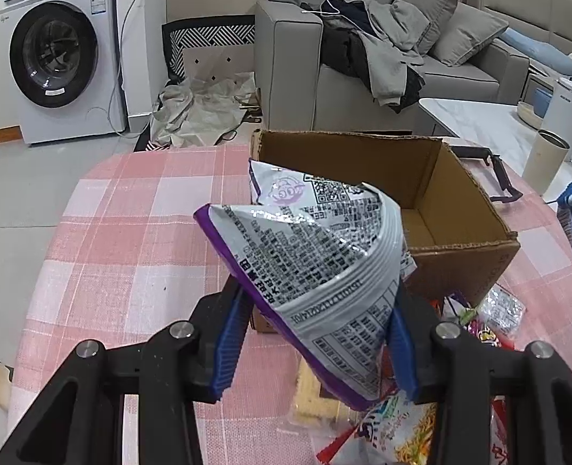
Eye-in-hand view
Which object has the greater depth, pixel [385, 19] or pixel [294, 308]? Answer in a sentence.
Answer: It's pixel [385, 19].
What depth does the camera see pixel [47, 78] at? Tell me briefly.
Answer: Roughly 104.3 cm from the viewpoint.
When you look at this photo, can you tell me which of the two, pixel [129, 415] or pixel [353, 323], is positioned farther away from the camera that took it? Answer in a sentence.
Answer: I think pixel [129, 415].
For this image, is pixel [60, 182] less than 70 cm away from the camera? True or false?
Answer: false
